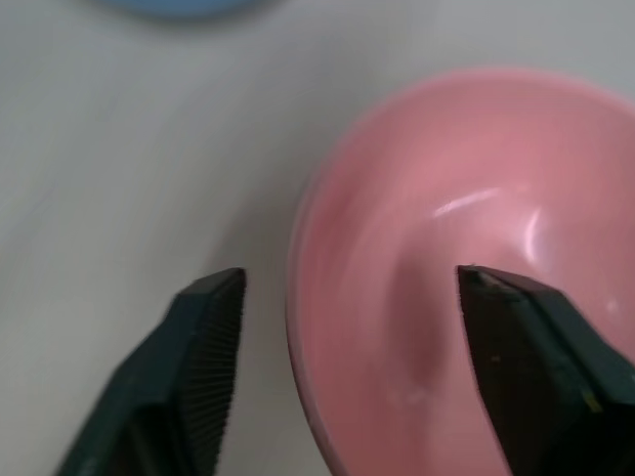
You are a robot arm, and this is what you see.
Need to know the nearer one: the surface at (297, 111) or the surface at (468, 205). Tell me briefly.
Going with the surface at (468, 205).

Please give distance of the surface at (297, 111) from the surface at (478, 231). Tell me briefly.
~89 millimeters

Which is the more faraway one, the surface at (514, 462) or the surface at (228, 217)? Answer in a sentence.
It would be the surface at (228, 217).

